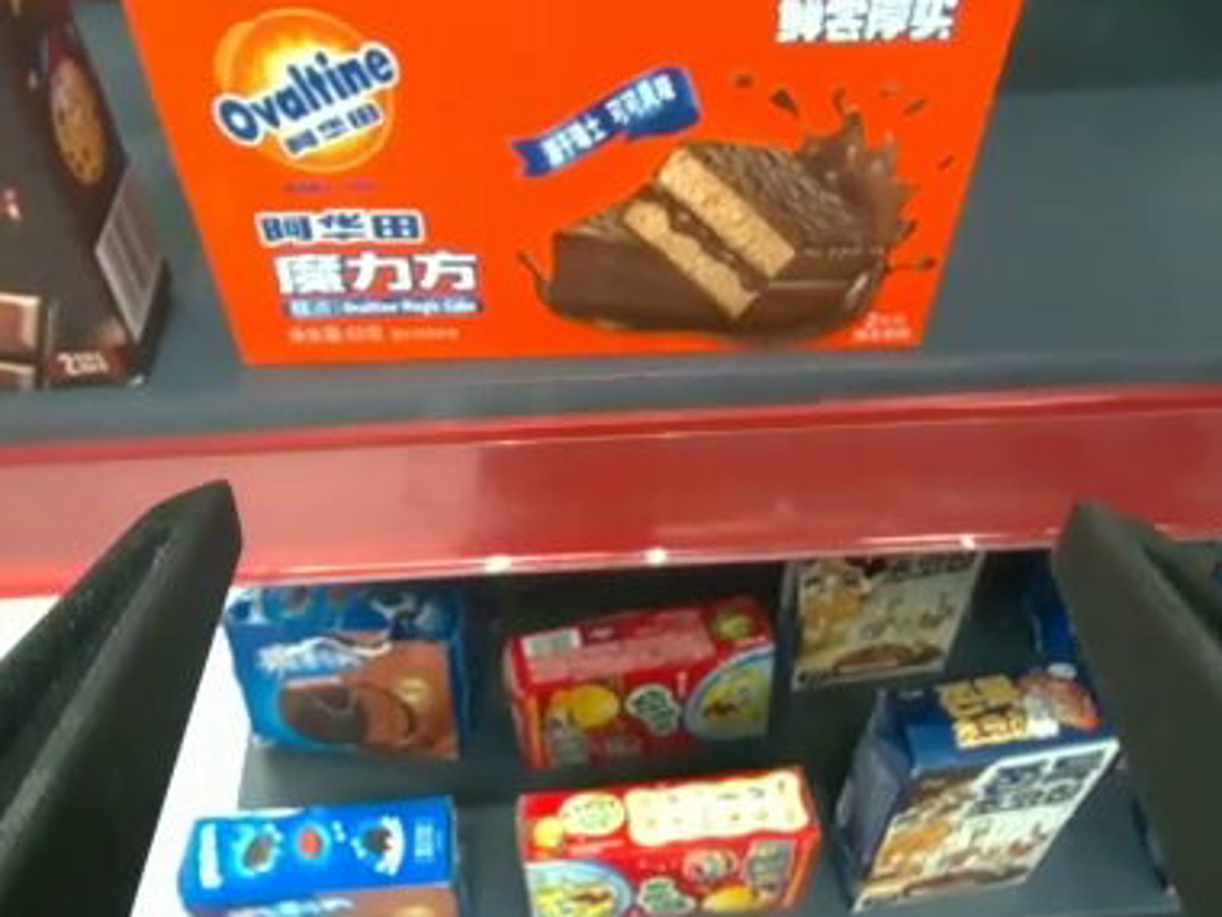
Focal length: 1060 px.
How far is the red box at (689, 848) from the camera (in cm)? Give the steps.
Real size ~ 15.2 cm
Opposite edges: (525, 865), (820, 835)
Size in the image = sqrt((820 - 525)**2 + (865 - 835)**2) = 297 px
Distance = focal length * real size / size in the image = 1060 * 15.2 / 297 = 54.2 cm
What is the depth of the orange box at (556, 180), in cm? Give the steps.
Real size ~ 17.0 cm
Opposite edges: (184, 180), (966, 180)
Size in the image = 966 - 184 = 782 px
Distance = focal length * real size / size in the image = 1060 * 17.0 / 782 = 23.0 cm
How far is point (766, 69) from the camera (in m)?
0.208
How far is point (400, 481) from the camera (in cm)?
25.9
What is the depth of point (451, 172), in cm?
22.5
